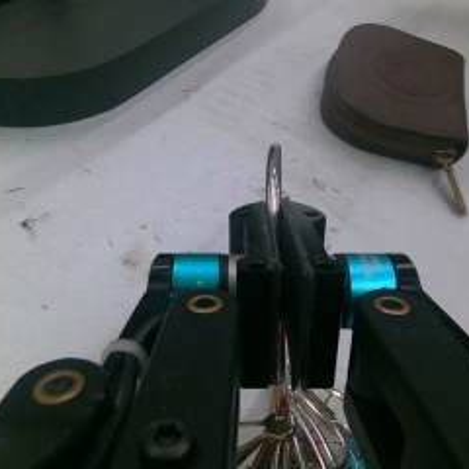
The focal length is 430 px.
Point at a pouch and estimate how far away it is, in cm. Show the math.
Position in the image: (393, 106)
Edge pixels: (334, 55), (467, 137)
Size in the image = √((467 - 334)² + (137 - 55)²) = 156 px
Physical size ≈ 9.2 cm
Depth = focal length · physical size / size in the image = 430 · 9.2 / 156 = 25.4 cm
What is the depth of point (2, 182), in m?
0.203
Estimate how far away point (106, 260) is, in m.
0.185
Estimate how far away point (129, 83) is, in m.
0.243
